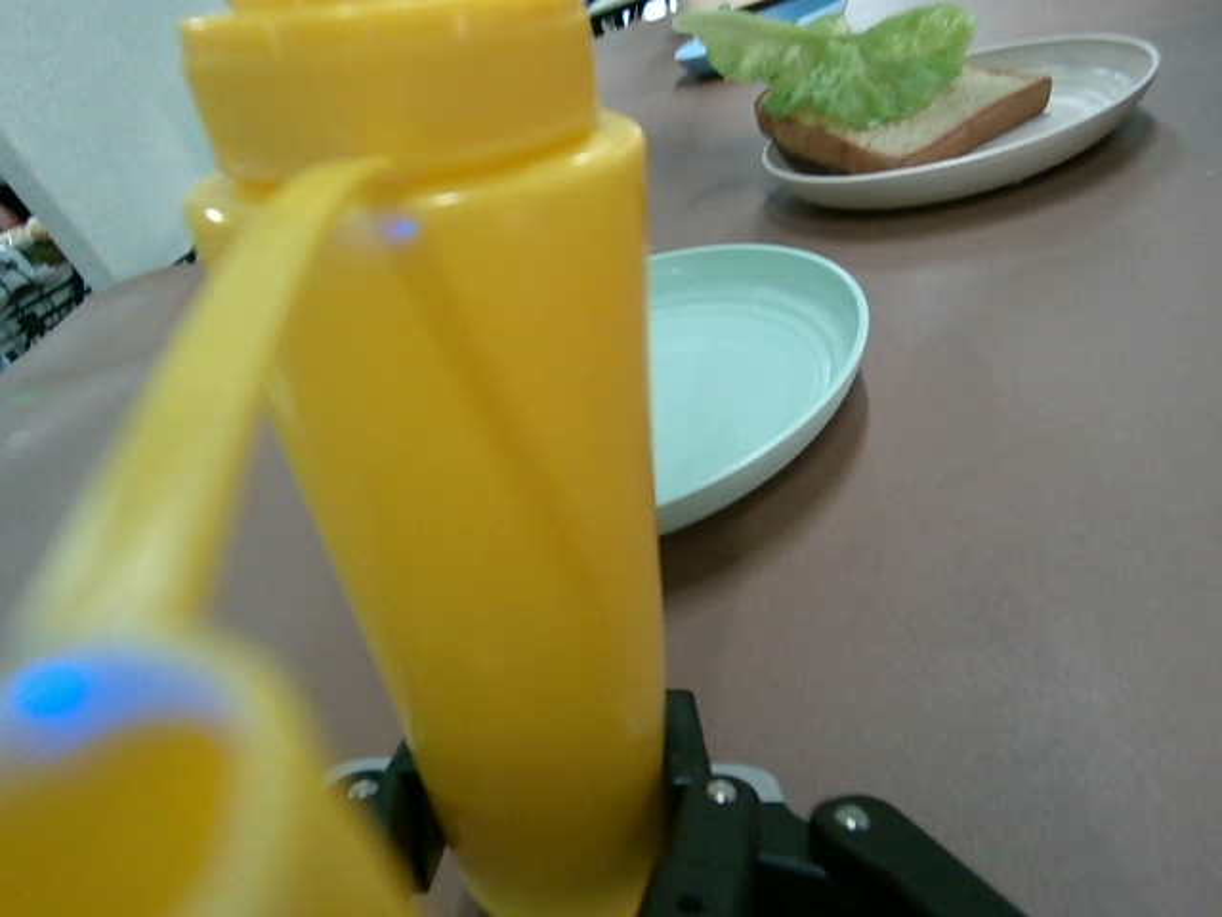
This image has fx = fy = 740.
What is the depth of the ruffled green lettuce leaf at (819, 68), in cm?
43.4
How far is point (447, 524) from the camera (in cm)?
7.4
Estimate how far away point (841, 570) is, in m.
0.203
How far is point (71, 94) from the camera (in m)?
1.099
